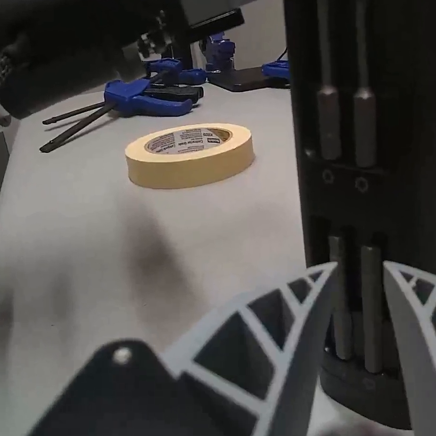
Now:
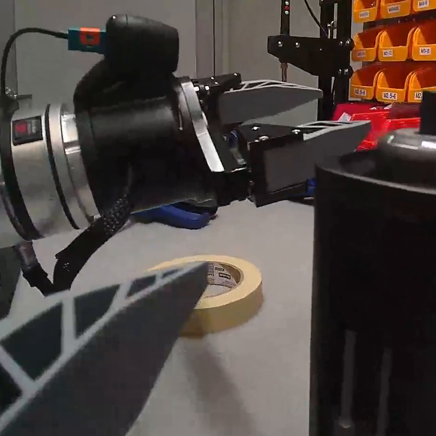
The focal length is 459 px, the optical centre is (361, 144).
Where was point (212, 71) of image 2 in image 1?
out of view
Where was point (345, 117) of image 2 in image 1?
out of view
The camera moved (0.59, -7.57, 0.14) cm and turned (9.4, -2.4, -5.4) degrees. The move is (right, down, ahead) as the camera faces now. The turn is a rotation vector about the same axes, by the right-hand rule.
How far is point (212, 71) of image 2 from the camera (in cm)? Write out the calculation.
Same point in image 1: out of view, so can't triangulate
Depth by eye ~ 239.8 cm
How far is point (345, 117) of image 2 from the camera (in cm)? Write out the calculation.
Same point in image 1: out of view, so can't triangulate
Depth by eye ~ 78.3 cm
